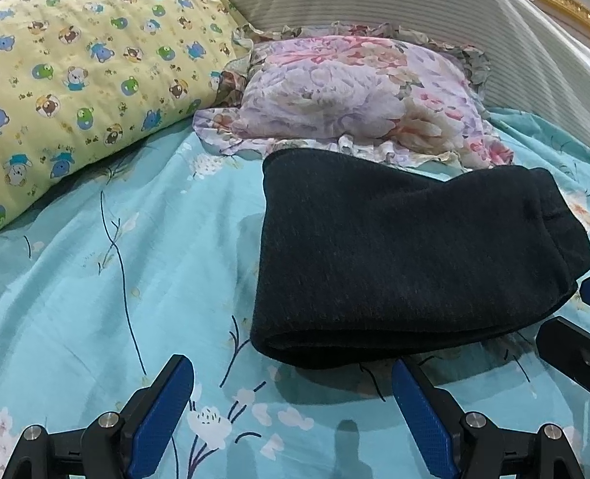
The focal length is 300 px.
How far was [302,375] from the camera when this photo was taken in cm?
15.0

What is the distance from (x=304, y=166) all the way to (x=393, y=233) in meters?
0.072

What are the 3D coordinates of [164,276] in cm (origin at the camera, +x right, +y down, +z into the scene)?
(-9.8, 2.6, 20.7)

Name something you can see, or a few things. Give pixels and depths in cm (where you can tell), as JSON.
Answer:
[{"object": "turquoise floral bedsheet", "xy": [80, 291], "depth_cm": 18.2}, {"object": "yellow cartoon-print pillow", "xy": [71, 88], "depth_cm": 23.3}, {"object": "floral pillow", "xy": [360, 94], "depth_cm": 36.3}, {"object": "striped padded headboard", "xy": [443, 16]}]

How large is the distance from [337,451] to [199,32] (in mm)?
541

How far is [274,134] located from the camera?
38.5 centimetres

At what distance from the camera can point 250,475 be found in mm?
105

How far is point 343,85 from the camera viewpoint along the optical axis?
0.368m

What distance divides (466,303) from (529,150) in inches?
17.86

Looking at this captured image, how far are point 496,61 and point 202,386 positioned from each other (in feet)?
2.102

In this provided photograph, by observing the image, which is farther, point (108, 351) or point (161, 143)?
point (161, 143)

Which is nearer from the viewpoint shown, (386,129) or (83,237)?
(83,237)

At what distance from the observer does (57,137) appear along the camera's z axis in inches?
8.95

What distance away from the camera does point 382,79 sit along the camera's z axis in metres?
0.366

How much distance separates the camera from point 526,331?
17.0 centimetres

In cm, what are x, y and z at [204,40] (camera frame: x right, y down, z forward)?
(-14.0, -32.6, 38.6)

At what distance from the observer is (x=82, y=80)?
24.3 cm

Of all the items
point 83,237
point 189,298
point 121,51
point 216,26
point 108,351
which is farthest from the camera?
point 216,26
